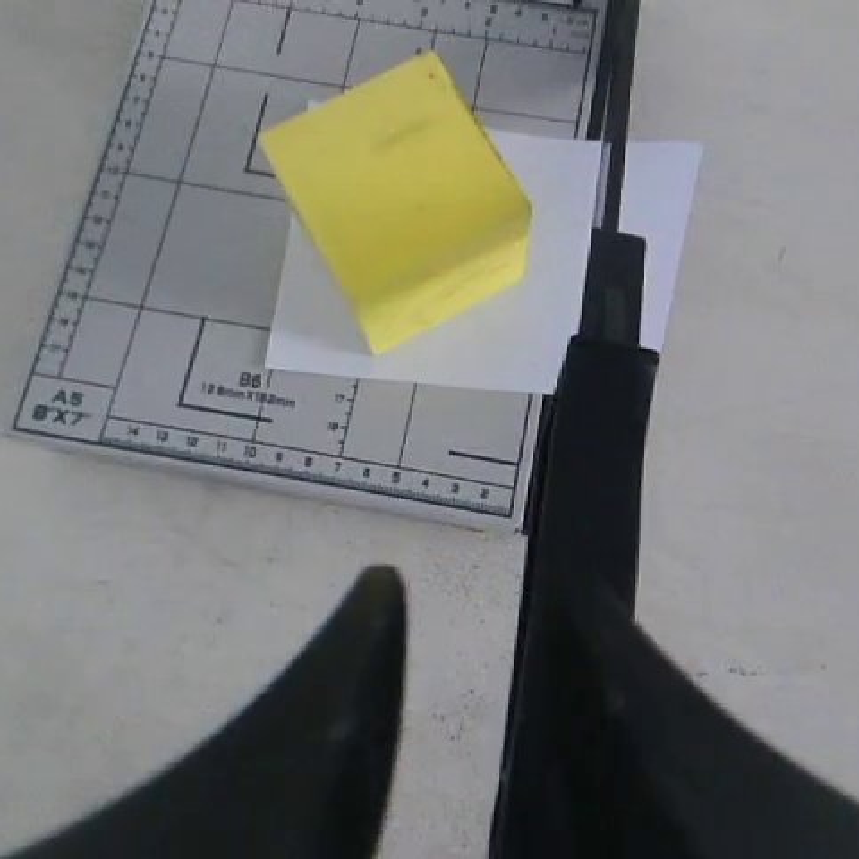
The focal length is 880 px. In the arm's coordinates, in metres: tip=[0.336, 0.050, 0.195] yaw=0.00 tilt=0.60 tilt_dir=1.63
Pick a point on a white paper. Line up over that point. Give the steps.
White paper: pixel (507, 344)
Spot straight below the gripper: (491, 617)
Offset right in the picture ~ 0.005 m
Offset up in the picture ~ 0.091 m
Picture right, in the arm's axes = (cos(yaw), sin(yaw)) = (cos(0.00), sin(0.00)) = (1.000, 0.000)
Picture up, in the arm's axes = (-sin(yaw), cos(yaw)) = (0.000, 1.000)
Move = offset right * picture right + offset up * picture up = 0.005 * (1.000, 0.000) + 0.091 * (0.000, 1.000) = (0.005, 0.091) m
Target = tip + move = (0.336, 0.050) + (0.005, 0.091) = (0.341, 0.141) m
Distance to move = sqrt(0.005**2 + 0.091**2) = 0.091 m
Already lined up (within 0.02 m)? 0.091 >= 0.02, so no
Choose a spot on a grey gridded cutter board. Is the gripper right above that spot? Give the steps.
Grey gridded cutter board: pixel (149, 374)
Spot straight below the gripper: (491, 617)
Offset right in the picture ~ -0.117 m
Offset up in the picture ~ 0.079 m
Picture right, in the arm's axes = (cos(yaw), sin(yaw)) = (cos(0.00), sin(0.00)) = (1.000, 0.000)
Picture up, in the arm's axes = (-sin(yaw), cos(yaw)) = (0.000, 1.000)
Move = offset right * picture right + offset up * picture up = -0.117 * (1.000, 0.000) + 0.079 * (0.000, 1.000) = (-0.117, 0.079) m
Target = tip + move = (0.336, 0.050) + (-0.117, 0.079) = (0.219, 0.129) m
Distance to move = sqrt((-0.117)**2 + 0.079**2) = 0.141 m
Lined up (within 0.02 m)? 0.141 >= 0.02, so no
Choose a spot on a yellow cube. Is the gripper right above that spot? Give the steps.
Yellow cube: pixel (399, 187)
Spot straight below the gripper: (491, 617)
Offset right in the picture ~ -0.027 m
Offset up in the picture ~ 0.121 m
Picture right, in the arm's axes = (cos(yaw), sin(yaw)) = (cos(0.00), sin(0.00)) = (1.000, 0.000)
Picture up, in the arm's axes = (-sin(yaw), cos(yaw)) = (0.000, 1.000)
Move = offset right * picture right + offset up * picture up = -0.027 * (1.000, 0.000) + 0.121 * (0.000, 1.000) = (-0.027, 0.121) m
Target = tip + move = (0.336, 0.050) + (-0.027, 0.121) = (0.309, 0.171) m
Distance to move = sqrt((-0.027)**2 + 0.121**2) = 0.124 m
Lined up (within 0.02 m)? 0.124 >= 0.02, so no
